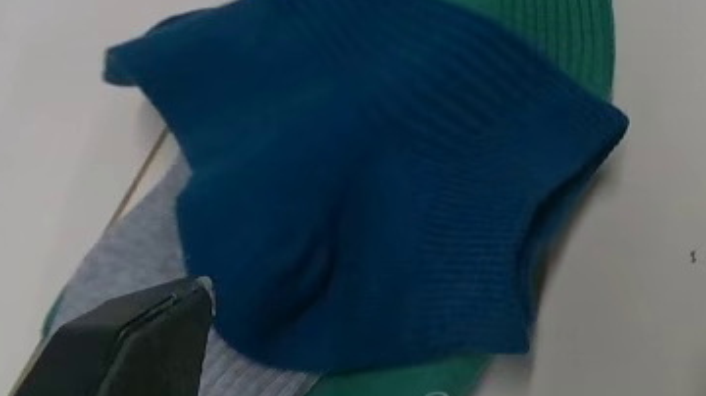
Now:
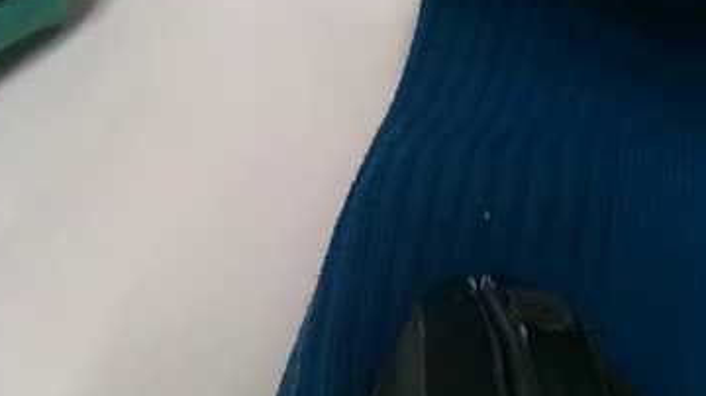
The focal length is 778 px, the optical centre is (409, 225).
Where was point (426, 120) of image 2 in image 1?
moved
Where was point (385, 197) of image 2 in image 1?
moved
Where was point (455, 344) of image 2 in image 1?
on the gripper
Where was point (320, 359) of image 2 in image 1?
on the gripper
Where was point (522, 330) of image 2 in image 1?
on the gripper
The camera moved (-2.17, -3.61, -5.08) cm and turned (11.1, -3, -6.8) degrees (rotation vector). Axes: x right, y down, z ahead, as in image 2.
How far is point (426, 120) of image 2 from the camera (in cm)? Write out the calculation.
Same point in image 1: it moved, so can't triangulate
Depth ≈ 10.6 cm
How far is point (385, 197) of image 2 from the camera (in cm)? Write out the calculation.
Same point in image 1: it moved, so can't triangulate
Depth ≈ 9.8 cm
